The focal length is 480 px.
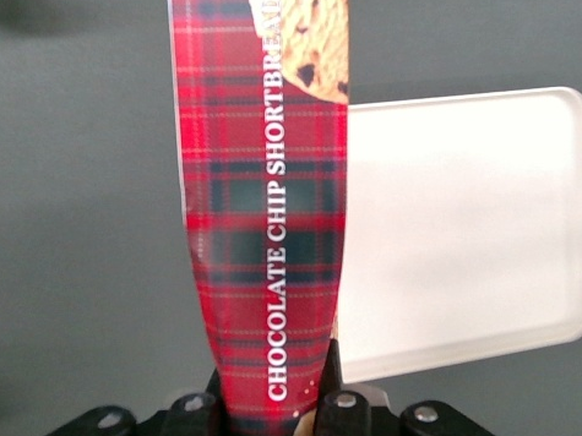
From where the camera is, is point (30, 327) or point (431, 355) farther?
point (431, 355)

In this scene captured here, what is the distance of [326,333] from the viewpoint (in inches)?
4.64

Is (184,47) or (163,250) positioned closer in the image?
(184,47)

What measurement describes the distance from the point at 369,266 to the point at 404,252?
4.1cm

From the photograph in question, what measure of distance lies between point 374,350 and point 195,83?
0.451 m

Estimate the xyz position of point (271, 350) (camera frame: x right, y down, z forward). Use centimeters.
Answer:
(-0.5, 3.2, 11.6)

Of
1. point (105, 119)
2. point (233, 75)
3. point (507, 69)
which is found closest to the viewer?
point (233, 75)

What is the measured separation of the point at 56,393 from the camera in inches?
17.93

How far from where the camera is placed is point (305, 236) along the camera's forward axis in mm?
110

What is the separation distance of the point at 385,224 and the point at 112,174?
0.271m

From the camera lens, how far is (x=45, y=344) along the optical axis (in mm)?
448

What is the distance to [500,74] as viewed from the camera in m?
0.481

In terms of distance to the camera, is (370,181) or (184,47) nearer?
(184,47)

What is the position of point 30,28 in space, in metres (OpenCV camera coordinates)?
(-0.222, -0.161, 0.408)

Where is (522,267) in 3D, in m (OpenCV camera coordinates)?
(0.258, 0.055, 0.518)

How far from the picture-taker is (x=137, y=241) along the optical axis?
45.3 cm

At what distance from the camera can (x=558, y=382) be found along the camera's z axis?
54.3 cm

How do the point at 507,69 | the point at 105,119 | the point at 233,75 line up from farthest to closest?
the point at 507,69
the point at 105,119
the point at 233,75

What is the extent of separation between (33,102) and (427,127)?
1.211ft

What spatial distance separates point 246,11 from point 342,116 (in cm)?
3.0

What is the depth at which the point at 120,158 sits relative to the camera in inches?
17.29

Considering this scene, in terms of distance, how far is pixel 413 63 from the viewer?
468 mm

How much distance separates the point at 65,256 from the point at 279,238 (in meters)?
0.388
